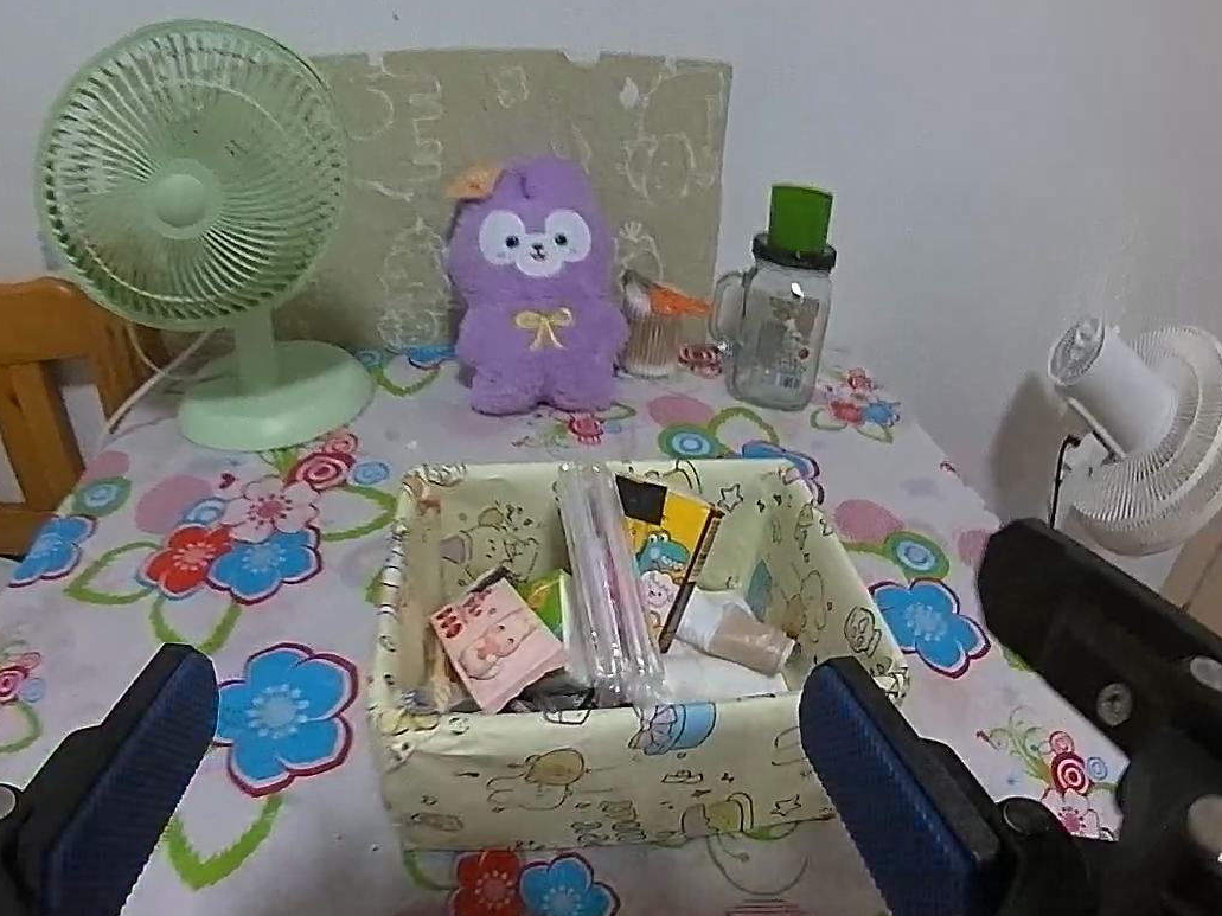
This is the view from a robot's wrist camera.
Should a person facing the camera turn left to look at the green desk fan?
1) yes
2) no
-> 2
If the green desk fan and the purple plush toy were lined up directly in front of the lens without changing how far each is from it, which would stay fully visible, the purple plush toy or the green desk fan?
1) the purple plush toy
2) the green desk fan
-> 2
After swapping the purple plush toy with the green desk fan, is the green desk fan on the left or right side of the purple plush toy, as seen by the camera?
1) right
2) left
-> 1
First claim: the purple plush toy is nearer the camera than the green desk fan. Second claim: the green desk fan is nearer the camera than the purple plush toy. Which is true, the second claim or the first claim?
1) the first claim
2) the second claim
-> 2
